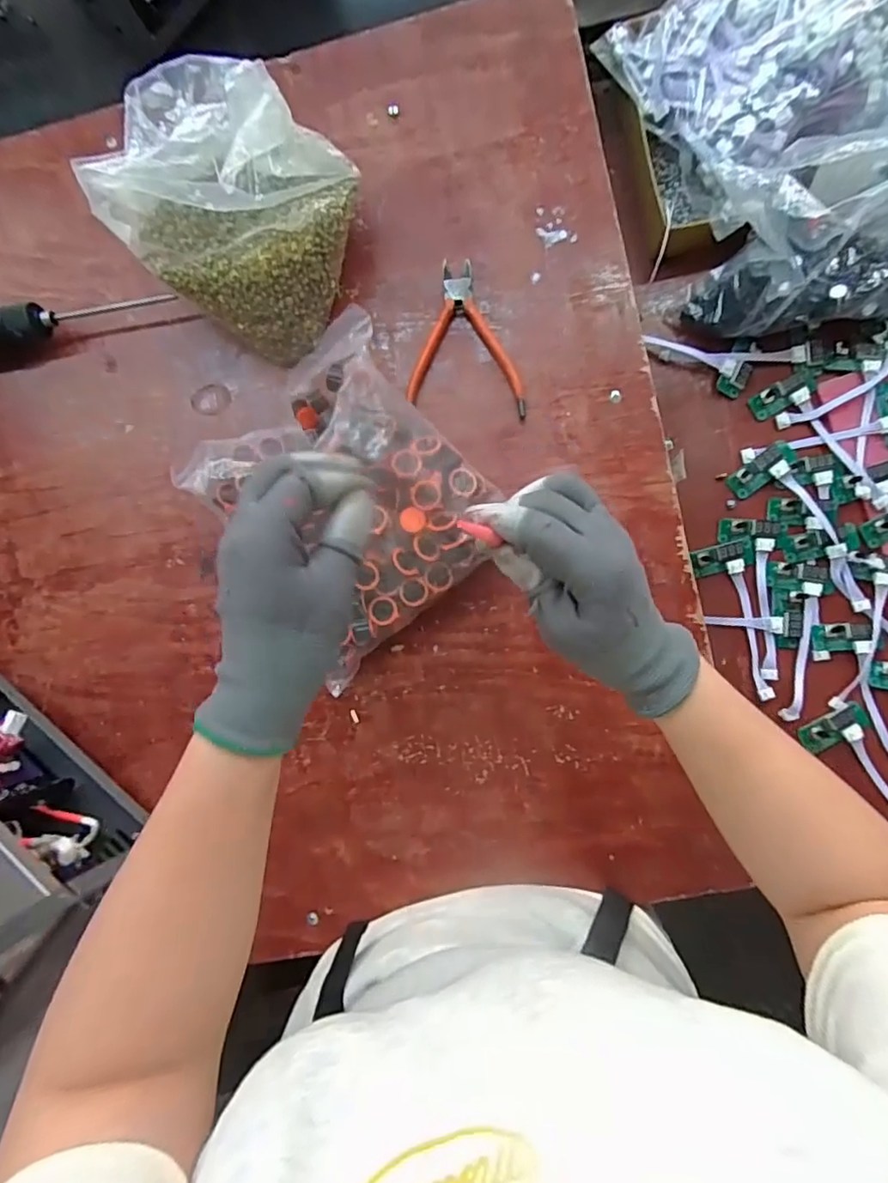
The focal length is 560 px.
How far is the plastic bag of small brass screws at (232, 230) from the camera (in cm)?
43.2
